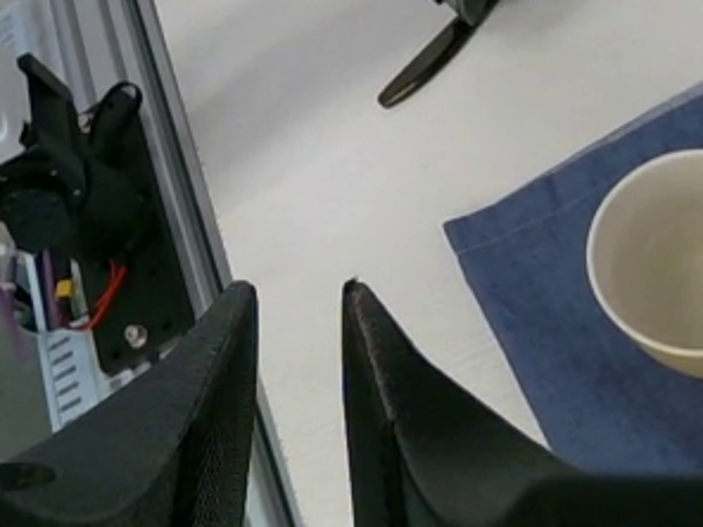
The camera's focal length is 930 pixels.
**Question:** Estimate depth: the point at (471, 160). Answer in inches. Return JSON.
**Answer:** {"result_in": 20}

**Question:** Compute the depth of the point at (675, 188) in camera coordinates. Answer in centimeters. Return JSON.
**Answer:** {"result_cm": 37}

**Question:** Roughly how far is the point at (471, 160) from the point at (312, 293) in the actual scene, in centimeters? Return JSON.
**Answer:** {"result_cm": 12}

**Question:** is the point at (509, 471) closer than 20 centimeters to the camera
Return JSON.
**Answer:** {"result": true}

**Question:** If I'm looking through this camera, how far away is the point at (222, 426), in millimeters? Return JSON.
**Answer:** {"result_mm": 93}

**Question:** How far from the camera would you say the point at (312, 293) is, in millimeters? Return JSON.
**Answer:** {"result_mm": 541}

